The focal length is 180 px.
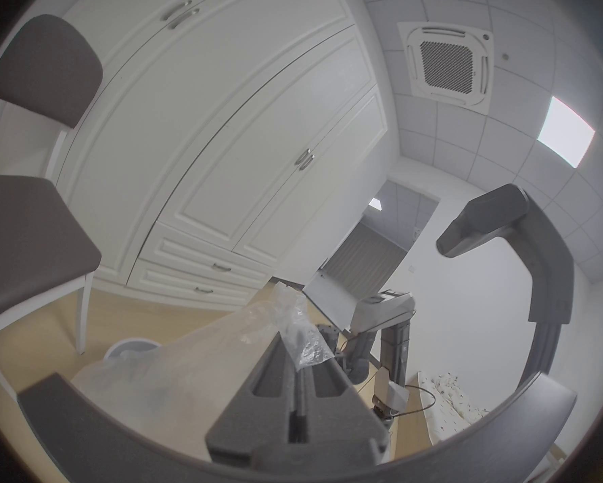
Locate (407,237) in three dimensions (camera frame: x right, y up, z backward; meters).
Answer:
(3.489, 0.138, -5.258)

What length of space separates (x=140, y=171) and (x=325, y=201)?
98.1 centimetres

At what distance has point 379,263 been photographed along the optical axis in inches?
256.95

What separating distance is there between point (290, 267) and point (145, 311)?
1.804 m

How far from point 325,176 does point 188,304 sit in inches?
42.97

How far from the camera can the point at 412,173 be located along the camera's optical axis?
2430 millimetres

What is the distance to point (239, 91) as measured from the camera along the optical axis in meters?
0.479

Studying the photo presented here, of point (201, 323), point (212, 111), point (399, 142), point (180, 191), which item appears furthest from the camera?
point (399, 142)

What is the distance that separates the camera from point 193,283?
80.7 centimetres

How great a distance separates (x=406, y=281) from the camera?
2.072 metres

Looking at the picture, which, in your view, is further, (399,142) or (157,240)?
(399,142)

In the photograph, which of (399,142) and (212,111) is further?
(399,142)

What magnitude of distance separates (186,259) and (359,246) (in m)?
7.059

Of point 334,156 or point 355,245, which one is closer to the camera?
point 334,156

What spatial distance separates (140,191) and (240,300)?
2.940 ft

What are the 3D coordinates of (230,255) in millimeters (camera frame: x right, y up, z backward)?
(-366, -74, -862)

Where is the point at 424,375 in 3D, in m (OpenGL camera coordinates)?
(1.483, -1.594, -1.512)

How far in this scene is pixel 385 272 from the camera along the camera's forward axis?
6316 mm

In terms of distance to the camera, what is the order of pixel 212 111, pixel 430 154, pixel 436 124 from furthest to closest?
pixel 430 154
pixel 436 124
pixel 212 111

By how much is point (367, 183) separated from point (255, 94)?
2.240m

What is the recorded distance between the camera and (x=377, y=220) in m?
5.963

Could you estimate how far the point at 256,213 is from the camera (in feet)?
2.758

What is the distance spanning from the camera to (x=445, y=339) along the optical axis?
1.604 m
